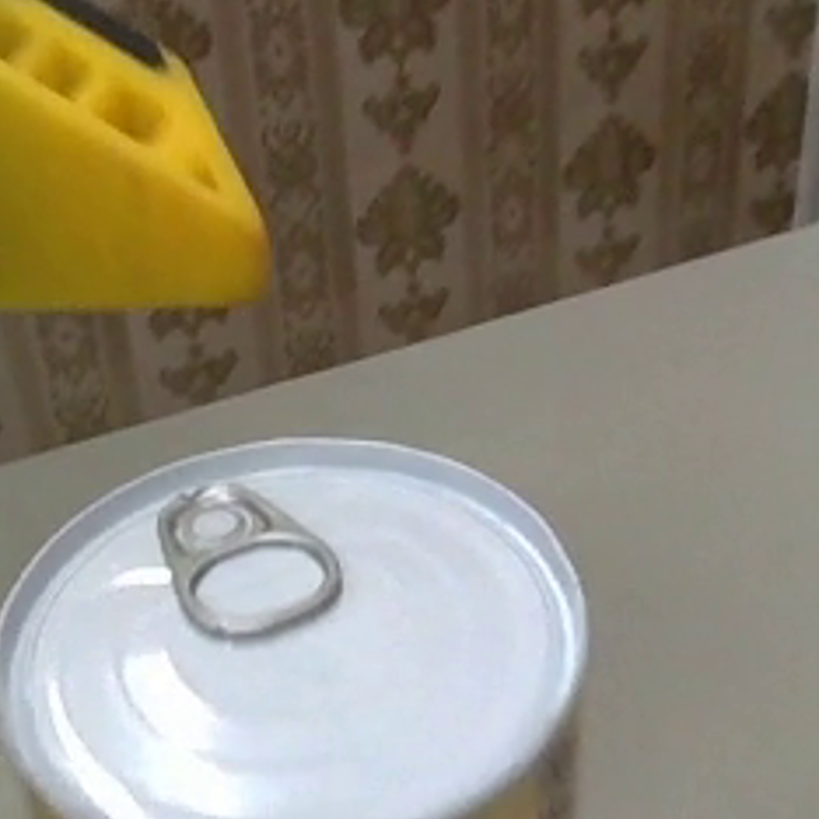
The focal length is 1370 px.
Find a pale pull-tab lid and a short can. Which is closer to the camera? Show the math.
Pale pull-tab lid: pixel (211, 526), depth ≈ 19.2 cm
Short can: pixel (288, 670), depth ≈ 16.8 cm
Compare the depths: 16.8 < 19.2
Answer: short can
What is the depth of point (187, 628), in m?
0.18
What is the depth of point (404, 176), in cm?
80.4
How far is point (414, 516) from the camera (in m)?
0.19
